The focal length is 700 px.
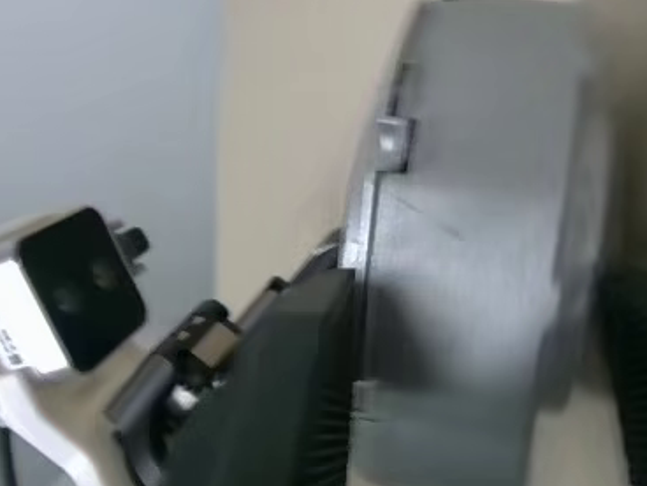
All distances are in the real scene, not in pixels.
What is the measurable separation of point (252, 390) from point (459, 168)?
0.04 m

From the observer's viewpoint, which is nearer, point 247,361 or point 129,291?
point 247,361

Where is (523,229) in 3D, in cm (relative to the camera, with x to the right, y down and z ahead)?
(2.5, -0.2, 8.4)

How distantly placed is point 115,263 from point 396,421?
6.38 inches

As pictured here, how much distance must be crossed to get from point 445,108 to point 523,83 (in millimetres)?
11

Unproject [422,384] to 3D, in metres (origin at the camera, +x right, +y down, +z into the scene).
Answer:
(0.013, 0.018, 0.089)

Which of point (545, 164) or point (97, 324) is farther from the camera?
point (97, 324)

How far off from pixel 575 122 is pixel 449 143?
0.053ft

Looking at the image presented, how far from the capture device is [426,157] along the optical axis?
89 millimetres

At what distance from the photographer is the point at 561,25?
0.09 meters

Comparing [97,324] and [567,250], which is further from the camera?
[97,324]

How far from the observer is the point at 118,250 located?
23.6 centimetres

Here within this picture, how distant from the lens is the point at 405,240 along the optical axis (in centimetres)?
8.7

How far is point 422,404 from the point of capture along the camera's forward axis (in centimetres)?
9.0

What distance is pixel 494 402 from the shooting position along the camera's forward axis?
86 millimetres

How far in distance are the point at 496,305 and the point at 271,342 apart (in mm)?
28

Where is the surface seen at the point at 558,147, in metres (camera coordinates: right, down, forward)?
(0.029, -0.012, 0.084)

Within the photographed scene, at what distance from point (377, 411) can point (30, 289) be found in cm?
14.1

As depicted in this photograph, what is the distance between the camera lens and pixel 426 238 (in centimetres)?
8.7

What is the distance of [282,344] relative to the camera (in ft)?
0.25

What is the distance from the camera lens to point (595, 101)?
0.09 m
